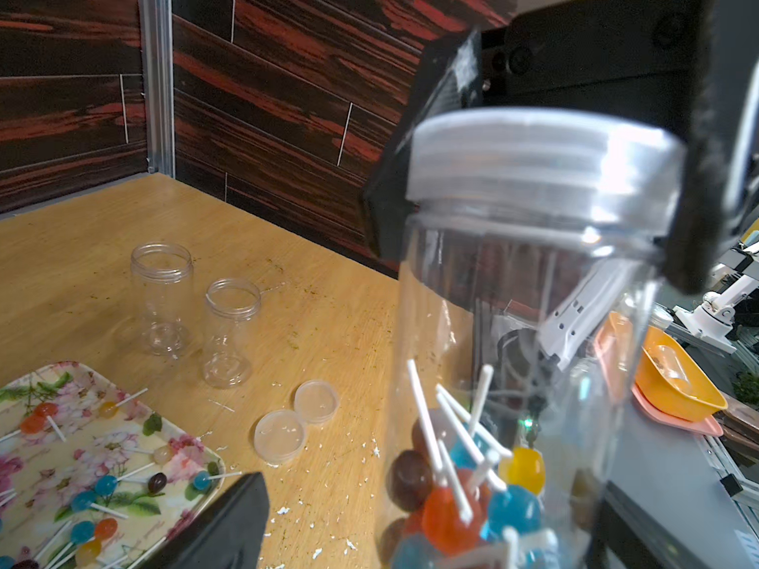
<question>From the camera's view, to sweep the jar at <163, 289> away from the gripper, do you sweep to the left?</question>
<answer>yes</answer>
<question>If a tool sits on the right side of the jar in the camera's view and pushes it sideways, will the jar move away from the gripper?</question>
<answer>yes</answer>
<question>Where would the flowered tray at <51, 469> land, top or bottom, once the image is given a quarter-turn counterclockwise?</question>
<answer>bottom</answer>
<question>To reach the flowered tray at <51, 469> from the image centre, should the gripper move towards or away from the image's right edge?</question>
<answer>away from</answer>
